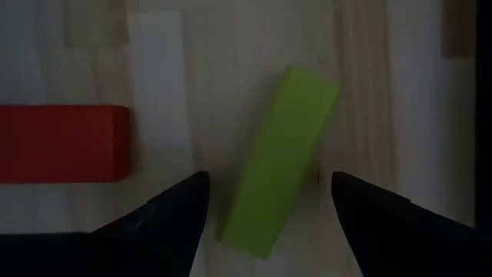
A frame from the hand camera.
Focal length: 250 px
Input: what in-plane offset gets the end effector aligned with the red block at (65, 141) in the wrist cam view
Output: Left: 80 millimetres, up: 22 millimetres
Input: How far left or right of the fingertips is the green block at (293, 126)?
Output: Right: 7 millimetres
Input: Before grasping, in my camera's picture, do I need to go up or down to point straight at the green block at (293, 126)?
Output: Up
